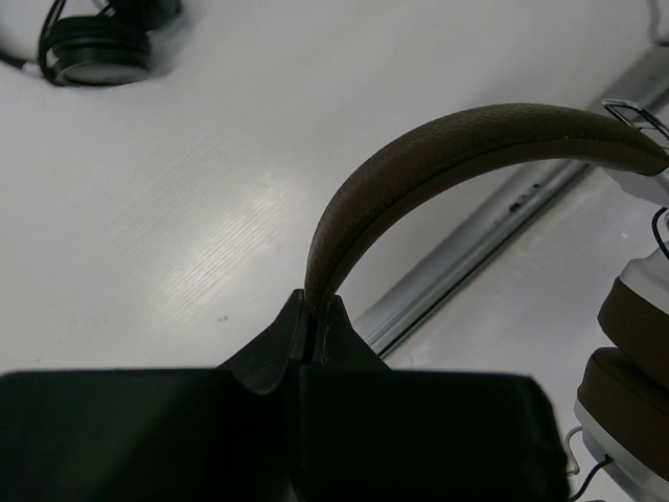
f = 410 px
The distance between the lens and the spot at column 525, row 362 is 374 millimeters.
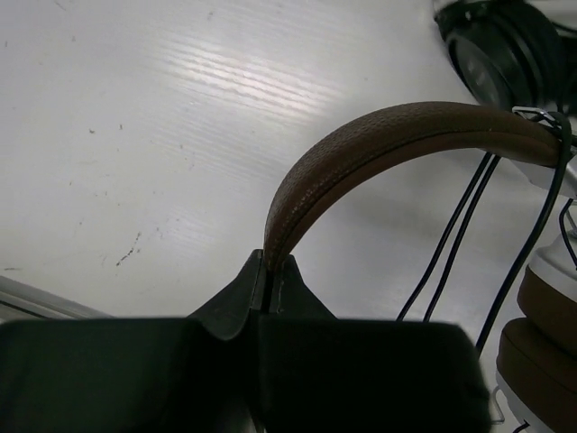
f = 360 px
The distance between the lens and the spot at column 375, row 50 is 246 millimeters.
